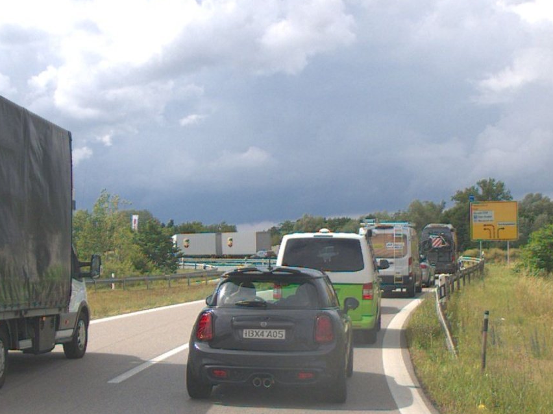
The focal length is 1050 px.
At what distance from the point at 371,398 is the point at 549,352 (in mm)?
6695

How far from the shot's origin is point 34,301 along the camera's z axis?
41.1 ft

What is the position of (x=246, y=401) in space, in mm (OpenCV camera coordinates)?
(-322, 1996, 11188)

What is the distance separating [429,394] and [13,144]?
5.58m

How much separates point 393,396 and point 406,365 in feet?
11.2

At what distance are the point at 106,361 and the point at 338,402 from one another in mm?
5149

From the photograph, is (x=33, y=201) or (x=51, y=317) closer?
(x=33, y=201)

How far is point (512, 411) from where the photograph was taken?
10.3 meters

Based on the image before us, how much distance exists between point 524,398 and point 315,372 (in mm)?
2118

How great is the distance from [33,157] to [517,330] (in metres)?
12.1

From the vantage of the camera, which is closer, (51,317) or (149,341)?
(51,317)

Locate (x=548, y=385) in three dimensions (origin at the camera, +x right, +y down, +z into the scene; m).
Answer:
(3.20, 2.01, 12.43)

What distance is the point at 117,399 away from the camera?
11.2 m

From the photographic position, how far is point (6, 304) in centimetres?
1160

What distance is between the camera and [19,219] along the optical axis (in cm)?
1237

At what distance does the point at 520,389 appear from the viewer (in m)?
11.2

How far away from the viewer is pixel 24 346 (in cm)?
1309

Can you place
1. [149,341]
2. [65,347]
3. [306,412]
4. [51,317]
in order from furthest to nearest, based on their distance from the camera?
[149,341]
[65,347]
[51,317]
[306,412]

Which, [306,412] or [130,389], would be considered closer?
[306,412]

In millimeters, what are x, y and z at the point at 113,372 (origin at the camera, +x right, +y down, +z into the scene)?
(-2192, 2127, 13981)

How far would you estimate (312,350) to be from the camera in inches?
430

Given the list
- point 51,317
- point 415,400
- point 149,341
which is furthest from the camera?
point 149,341

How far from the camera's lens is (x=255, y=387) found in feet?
40.5
